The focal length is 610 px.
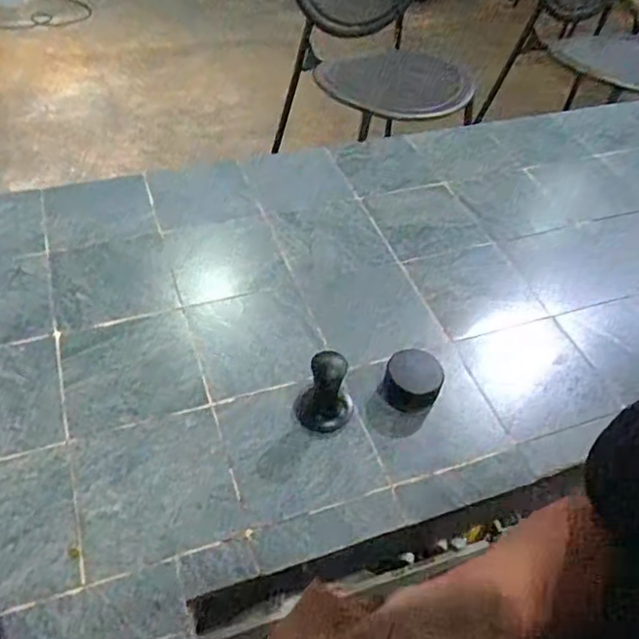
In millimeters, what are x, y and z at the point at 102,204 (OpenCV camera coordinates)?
(-311, -165, 871)

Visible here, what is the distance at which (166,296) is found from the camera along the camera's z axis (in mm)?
772

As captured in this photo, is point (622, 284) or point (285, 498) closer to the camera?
point (285, 498)

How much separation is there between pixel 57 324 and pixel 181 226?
225mm

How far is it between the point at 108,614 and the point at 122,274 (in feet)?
1.382

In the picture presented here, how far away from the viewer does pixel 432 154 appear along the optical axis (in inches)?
41.75

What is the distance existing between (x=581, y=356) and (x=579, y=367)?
0.064 feet

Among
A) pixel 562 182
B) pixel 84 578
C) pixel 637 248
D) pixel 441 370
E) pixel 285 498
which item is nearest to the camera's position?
pixel 84 578

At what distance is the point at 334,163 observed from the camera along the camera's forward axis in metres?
0.995

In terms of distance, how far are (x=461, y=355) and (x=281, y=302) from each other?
0.776 feet

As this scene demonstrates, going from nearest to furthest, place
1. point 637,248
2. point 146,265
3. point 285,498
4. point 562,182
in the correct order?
1. point 285,498
2. point 146,265
3. point 637,248
4. point 562,182

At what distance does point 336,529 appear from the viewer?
587mm

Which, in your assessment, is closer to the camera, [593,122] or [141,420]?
[141,420]

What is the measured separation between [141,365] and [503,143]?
2.548ft

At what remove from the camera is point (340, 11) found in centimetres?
180.7

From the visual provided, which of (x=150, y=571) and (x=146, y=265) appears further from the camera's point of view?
(x=146, y=265)

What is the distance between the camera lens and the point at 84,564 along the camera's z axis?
1.787ft

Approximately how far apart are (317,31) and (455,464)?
153.0 centimetres

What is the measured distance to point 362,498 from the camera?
60.8 cm

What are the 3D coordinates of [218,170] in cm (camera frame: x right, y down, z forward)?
(-16.2, -24.0, 97.8)

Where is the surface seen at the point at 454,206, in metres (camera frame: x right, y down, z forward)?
(0.213, -0.178, 0.957)

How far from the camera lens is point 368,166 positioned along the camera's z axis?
1.024 m

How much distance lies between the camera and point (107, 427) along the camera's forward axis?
0.643 m
